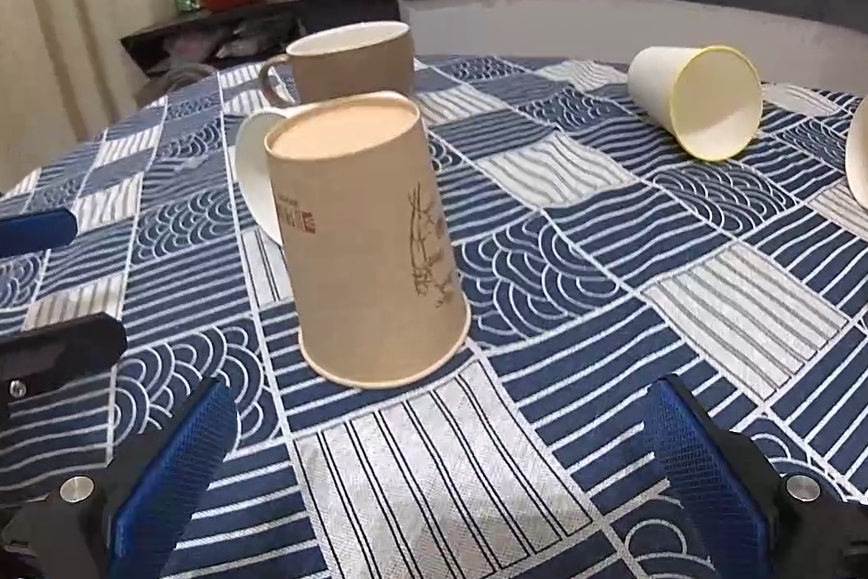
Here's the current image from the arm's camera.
required jaw opening for the tan paper cup @ (x=367, y=250) = 5 cm.
the brown mug @ (x=372, y=56) distance from lens = 35 cm.
the tan paper cup @ (x=367, y=250) depth (from camera) = 15 cm.
